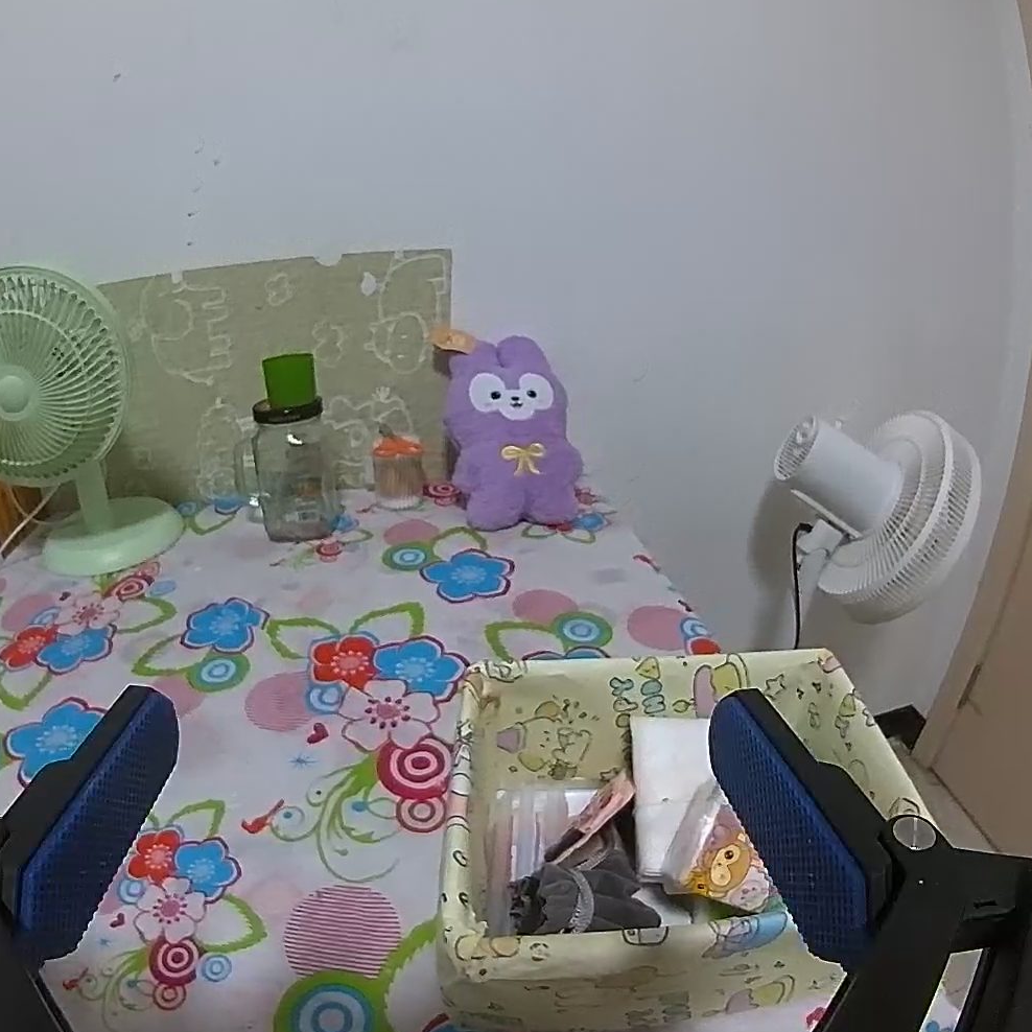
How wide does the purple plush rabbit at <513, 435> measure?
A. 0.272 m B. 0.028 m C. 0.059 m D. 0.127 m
D
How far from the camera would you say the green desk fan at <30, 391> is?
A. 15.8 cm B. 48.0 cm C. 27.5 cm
B
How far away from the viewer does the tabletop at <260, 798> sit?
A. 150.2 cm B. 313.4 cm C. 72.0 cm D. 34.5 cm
D
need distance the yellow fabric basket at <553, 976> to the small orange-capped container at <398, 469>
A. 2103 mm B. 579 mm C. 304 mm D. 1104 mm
B
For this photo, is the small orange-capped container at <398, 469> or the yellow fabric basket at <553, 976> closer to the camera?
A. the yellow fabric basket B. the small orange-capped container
A
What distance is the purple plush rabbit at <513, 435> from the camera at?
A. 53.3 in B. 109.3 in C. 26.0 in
C
